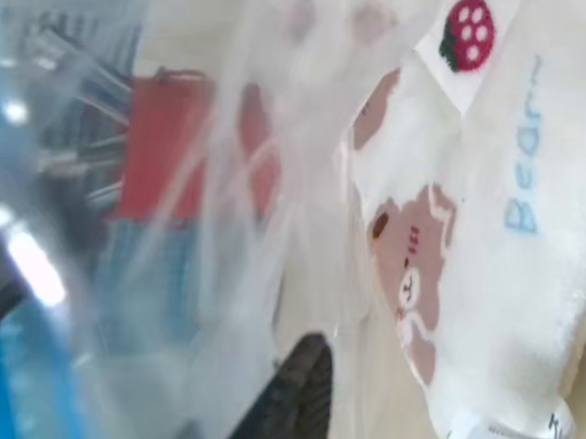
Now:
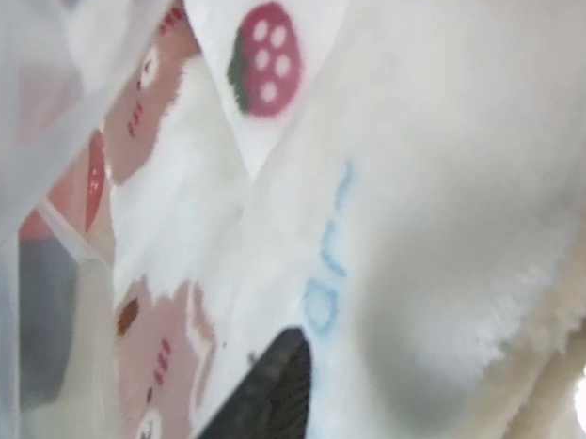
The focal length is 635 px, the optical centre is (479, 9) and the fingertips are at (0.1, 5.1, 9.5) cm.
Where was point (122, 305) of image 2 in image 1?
[374, 221]
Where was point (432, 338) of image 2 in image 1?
out of view
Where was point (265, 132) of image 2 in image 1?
[472, 78]
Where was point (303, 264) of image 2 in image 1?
[513, 127]
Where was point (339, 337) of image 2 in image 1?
[543, 148]
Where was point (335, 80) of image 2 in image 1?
[522, 22]
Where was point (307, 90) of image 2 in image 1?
[500, 42]
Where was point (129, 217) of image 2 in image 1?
[370, 168]
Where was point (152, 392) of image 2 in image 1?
[408, 259]
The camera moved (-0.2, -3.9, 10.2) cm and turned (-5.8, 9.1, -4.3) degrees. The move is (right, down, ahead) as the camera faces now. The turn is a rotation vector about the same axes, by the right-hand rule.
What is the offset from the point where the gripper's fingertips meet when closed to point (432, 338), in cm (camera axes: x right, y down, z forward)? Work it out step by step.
Match in image 1: out of view, so can't triangulate
Depth: about 10.3 cm
Right of the camera: about -0.8 cm
Down from the camera: about 5.0 cm
From the fingertips = (right, down, depth) - fingertips = (-0.8, 5.0, 10.3) - (0.1, 5.1, 9.5) = (-0.9, -0.1, 0.8) cm
Between the fingers? maybe
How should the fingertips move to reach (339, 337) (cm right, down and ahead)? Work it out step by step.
Match in image 1: (543, 148)
Lens distortion: small
Corrected for the turn = (543, 148) rotated by (5.8, -9.1, 4.3) degrees = (434, 82)
Disparity in y = 82 - 337 = -255 px
Pixels from centre = 82 - 9 = 73 px
Depth = (focal length * move down - pixels from centre * move ahead) / disparity = (635 * (-3.9) - 73 * 10.2) / (-255) = (-2476.5 - 744.6) / (-255) = -3221.1 / (-255) = 12.6 cm
Right of the camera: about -2.8 cm
Down from the camera: about 6.1 cm
From the fingertips = (right, down, depth) - fingertips = (-2.8, 6.1, 12.6) - (0.1, 5.1, 9.5) = (-2.9, 1.0, 3.1) cm
Between the fingers? no
